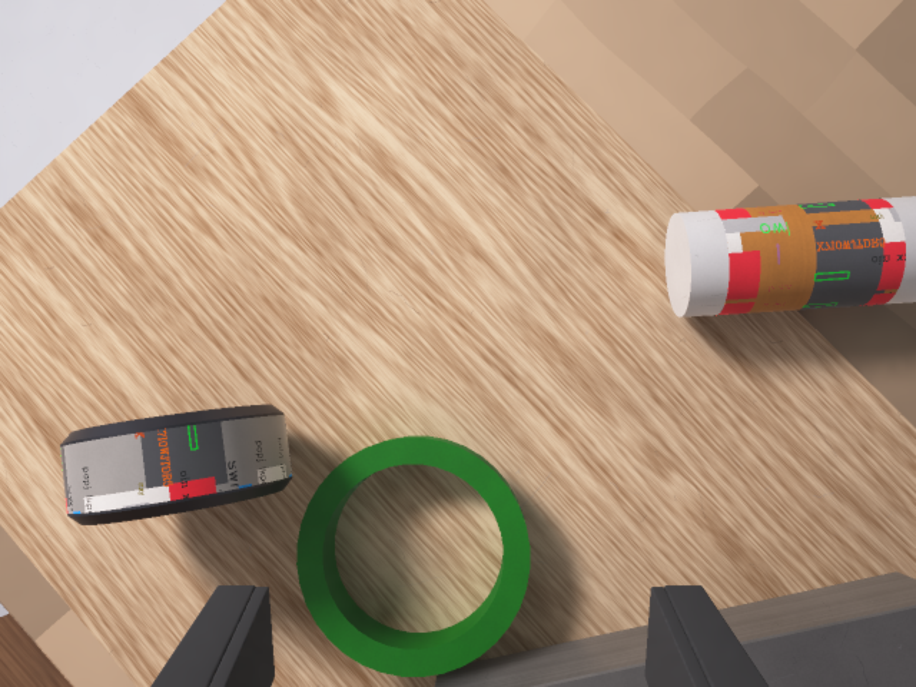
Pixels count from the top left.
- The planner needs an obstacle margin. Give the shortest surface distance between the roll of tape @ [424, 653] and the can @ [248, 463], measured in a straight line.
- 1 cm
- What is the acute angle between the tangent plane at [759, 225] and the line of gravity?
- 61 degrees
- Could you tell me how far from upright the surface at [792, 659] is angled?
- 90 degrees
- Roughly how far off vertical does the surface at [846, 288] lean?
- 41 degrees
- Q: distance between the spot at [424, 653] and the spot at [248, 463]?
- 11 cm
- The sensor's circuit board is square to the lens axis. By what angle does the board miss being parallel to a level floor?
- 6 degrees
